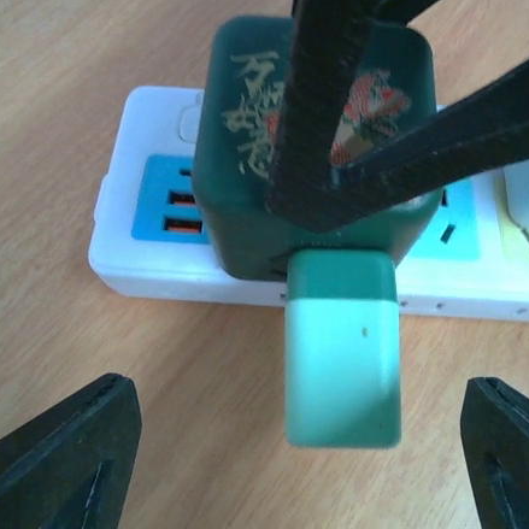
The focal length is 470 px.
<question>Sharing only one half of the picture, right or left, which half would mostly show the mint-green adapter?
a: right
b: left</question>
<answer>a: right</answer>
<question>Which side of the dark green cube plug is the inner side, facing the mint-green adapter, in the image, right or left?
a: left
b: right</question>
<answer>b: right</answer>
